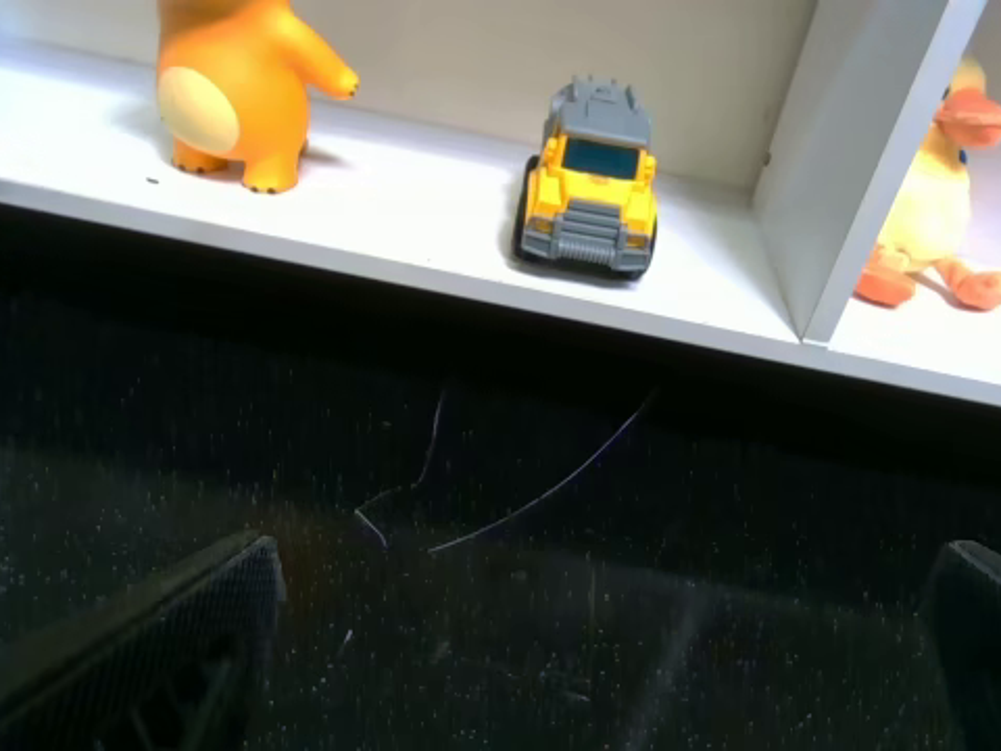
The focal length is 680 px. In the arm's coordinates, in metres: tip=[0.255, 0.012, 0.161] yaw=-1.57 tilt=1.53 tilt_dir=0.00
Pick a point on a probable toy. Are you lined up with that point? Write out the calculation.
Probable toy: at (584, 226)
Spot straight below the gripper: below the image
Offset right in the image ≈ -0.004 m
Offset up in the image ≈ 0.215 m
Image right, in the arm's axes = (cos(yaw), sin(yaw)) = (cos(-1.57), sin(-1.57)) = (0.001, -1.000)
Image up, in the arm's axes = (-sin(yaw), cos(yaw)) = (1.000, 0.001)
Move = offset right * image right + offset up * image up = -0.004 * (0.001, -1.000) + 0.215 * (1.000, 0.001) = (0.215, 0.004) m
Goal = tip + move = (0.255, 0.012) + (0.215, 0.004) = (0.470, 0.016) m
Length of the move = sqrt(0.215^2 + 0.004^2) = 0.215 m
Lined up (within 0.02 m)? 0.215 >= 0.02, so no
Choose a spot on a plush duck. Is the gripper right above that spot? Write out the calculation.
Plush duck: at (922, 232)
Spot straight below the gripper: below the image
Offset right in the image ≈ 0.171 m
Offset up in the image ≈ 0.291 m
Image right, in the arm's axes = (cos(yaw), sin(yaw)) = (cos(-1.57), sin(-1.57)) = (0.001, -1.000)
Image up, in the arm's axes = (-sin(yaw), cos(yaw)) = (1.000, 0.001)
Move = offset right * image right + offset up * image up = 0.171 * (0.001, -1.000) + 0.291 * (1.000, 0.001) = (0.291, -0.171) m
Goal = tip + move = (0.255, 0.012) + (0.291, -0.171) = (0.546, -0.159) m
Length of the move = sqrt(0.291^2 + (-0.171)^2) = 0.338 m
Lined up (within 0.02 m)? 0.338 >= 0.02, so no
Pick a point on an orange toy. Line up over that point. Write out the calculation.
Orange toy: at (247, 55)
Spot straight below the gripper: below the image
Offset right in the image ≈ -0.162 m
Offset up in the image ≈ 0.243 m
Image right, in the arm's axes = (cos(yaw), sin(yaw)) = (cos(-1.57), sin(-1.57)) = (0.001, -1.000)
Image up, in the arm's axes = (-sin(yaw), cos(yaw)) = (1.000, 0.001)
Move = offset right * image right + offset up * image up = -0.162 * (0.001, -1.000) + 0.243 * (1.000, 0.001) = (0.243, 0.162) m
Goal = tip + move = (0.255, 0.012) + (0.243, 0.162) = (0.498, 0.174) m
Length of the move = sqrt(0.243^2 + 0.162^2) = 0.292 m
Lined up to begin with (within 0.02 m)? 0.292 >= 0.02, so no
